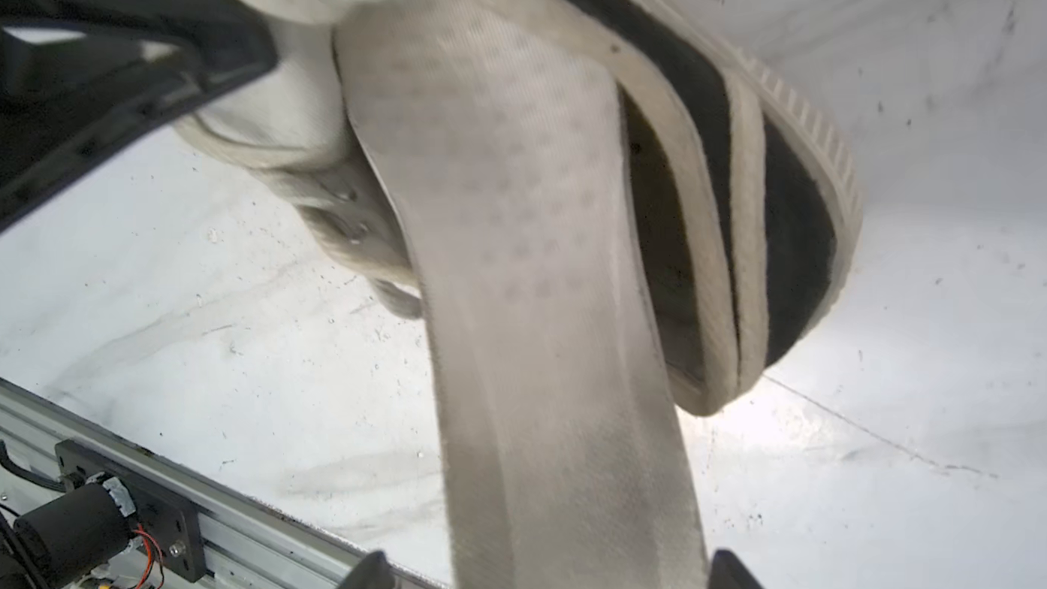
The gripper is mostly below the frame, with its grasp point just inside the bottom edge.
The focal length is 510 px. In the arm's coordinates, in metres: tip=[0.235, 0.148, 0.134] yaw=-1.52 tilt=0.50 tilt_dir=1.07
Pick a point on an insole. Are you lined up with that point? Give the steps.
Insole: pixel (486, 119)
Going straight down, the gripper lands at: (679, 367)
Error right in the picture ≈ -0.037 m
Error up in the picture ≈ 0.082 m
Picture right, in the arm's axes = (cos(yaw), sin(yaw)) = (cos(-1.52), sin(-1.52)) = (0.051, -0.999)
Picture up, in the arm's axes = (-sin(yaw), cos(yaw)) = (0.999, 0.051)
Move = error right × picture right + error up × picture up = -0.037 × (0.051, -0.999) + 0.082 × (0.999, 0.051) = (0.080, 0.041) m
New position = tip + move = (0.235, 0.148) + (0.080, 0.041) = (0.315, 0.189) m
Length of the move = √(0.080² + 0.041²) = 0.090 m
Lined up (within 0.02 m)? 0.090 ≥ 0.02, so no
